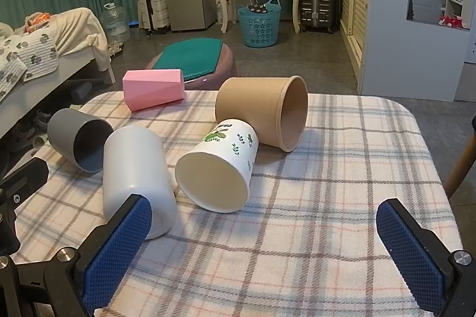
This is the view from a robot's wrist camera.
the grey cup located at (73, 124) range from camera = 27.7 cm
width across the brown paper cup located at (273, 105) = 7.3 cm
the brown paper cup located at (273, 105) estimated length = 11.2 cm
